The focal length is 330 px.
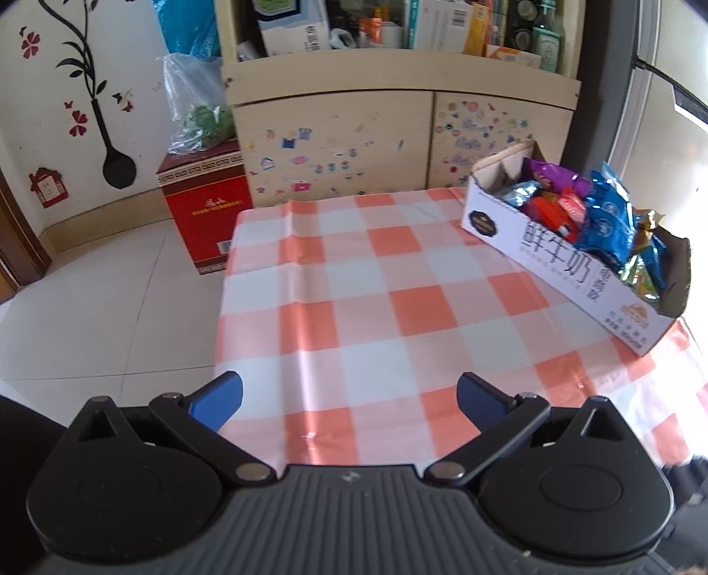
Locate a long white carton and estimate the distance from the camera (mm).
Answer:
(549, 261), 294 mm

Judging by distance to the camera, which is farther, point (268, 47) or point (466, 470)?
point (268, 47)

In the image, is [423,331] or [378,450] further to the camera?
[423,331]

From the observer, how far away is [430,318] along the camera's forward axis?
0.918ft

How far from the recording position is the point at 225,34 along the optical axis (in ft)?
0.977

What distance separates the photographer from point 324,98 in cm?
37.1

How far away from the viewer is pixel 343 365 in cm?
24.8

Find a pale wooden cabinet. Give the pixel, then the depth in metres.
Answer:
(336, 136), 0.412 metres

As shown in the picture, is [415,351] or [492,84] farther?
[492,84]

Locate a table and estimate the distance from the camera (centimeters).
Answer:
(336,283), 31.8 centimeters

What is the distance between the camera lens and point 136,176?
0.838 meters

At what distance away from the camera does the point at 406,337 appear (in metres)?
0.265

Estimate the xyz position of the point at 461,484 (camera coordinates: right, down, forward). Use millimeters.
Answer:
(23, 38, 56)

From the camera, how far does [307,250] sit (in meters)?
0.361

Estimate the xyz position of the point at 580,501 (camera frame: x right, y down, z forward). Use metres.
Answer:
(0.045, 0.040, 0.042)

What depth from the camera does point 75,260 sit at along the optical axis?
0.893 metres

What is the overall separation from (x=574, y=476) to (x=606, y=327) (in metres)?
0.295

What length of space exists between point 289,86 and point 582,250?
0.387 metres

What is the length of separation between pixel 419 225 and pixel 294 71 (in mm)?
256

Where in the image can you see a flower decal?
[83,58]

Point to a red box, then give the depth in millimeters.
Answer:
(205, 212), 651 millimeters

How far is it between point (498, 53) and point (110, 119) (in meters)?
1.012
